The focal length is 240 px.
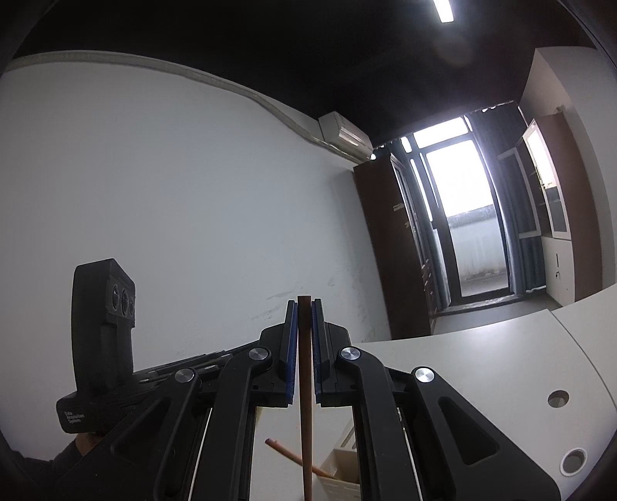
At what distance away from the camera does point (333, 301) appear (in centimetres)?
159.0

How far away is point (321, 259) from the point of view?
5.180ft

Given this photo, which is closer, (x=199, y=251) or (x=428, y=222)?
(x=199, y=251)

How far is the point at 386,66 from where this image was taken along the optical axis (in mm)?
1745

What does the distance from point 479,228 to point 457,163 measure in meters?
0.902

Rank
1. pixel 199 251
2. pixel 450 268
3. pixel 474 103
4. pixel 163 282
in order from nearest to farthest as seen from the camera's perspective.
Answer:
pixel 163 282 < pixel 199 251 < pixel 474 103 < pixel 450 268

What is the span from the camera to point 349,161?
234.3 cm

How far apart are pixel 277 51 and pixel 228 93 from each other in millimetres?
573

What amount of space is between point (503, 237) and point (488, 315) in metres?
1.015

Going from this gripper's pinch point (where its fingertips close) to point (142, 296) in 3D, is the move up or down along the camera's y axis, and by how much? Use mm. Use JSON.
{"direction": "down", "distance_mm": 123}

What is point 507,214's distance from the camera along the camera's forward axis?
2036 mm

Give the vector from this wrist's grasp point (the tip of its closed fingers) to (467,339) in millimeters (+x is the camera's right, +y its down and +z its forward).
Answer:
(523, 249, 483)

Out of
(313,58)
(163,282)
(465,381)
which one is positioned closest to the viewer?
(465,381)

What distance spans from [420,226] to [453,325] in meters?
1.206

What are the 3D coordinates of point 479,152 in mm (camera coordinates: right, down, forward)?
(2163, -1279, 2224)

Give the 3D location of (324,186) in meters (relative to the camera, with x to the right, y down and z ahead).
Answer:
(0.126, -0.529, 1.835)

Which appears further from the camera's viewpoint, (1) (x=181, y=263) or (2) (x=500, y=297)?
(2) (x=500, y=297)

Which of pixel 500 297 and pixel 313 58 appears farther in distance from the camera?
pixel 500 297

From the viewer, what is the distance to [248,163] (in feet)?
4.073

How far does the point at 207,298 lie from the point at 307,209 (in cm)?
93.1

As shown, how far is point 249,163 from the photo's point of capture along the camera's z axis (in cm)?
124.7

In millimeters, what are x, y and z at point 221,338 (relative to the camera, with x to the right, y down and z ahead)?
(-373, 365, 906)

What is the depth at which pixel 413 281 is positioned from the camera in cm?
210.7

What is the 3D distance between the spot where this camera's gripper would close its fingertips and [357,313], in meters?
1.776

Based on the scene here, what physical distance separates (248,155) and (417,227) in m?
1.851

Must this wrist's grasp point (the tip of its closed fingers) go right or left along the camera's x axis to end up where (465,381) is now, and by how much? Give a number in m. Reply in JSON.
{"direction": "right", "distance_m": 0.388}

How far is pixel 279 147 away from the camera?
1.489m
